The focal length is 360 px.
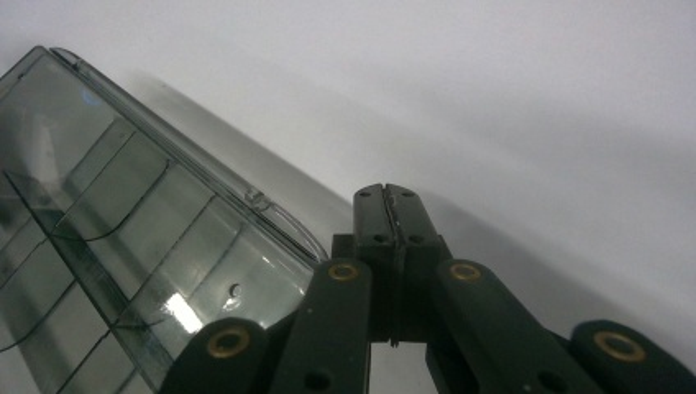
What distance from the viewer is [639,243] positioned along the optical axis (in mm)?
106

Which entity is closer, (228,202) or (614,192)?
(614,192)

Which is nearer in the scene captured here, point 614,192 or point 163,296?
point 614,192

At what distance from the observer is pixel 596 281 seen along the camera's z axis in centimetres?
10.5

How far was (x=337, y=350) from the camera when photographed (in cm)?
5.3

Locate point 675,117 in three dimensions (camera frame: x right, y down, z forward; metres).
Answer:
(0.107, -0.026, 0.115)

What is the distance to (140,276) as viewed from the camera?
6.07 inches

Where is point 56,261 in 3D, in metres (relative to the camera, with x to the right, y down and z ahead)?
(-0.141, 0.032, 0.172)

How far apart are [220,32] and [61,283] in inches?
6.04

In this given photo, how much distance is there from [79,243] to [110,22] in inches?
6.55

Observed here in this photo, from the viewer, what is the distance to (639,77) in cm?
12.4

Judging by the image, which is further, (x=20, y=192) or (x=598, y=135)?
(x=20, y=192)

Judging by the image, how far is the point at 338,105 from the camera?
15.9 centimetres

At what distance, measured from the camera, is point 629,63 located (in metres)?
0.127

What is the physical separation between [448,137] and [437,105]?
0.051 feet

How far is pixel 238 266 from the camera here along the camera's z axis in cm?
13.5

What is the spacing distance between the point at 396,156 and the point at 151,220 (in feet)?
0.387
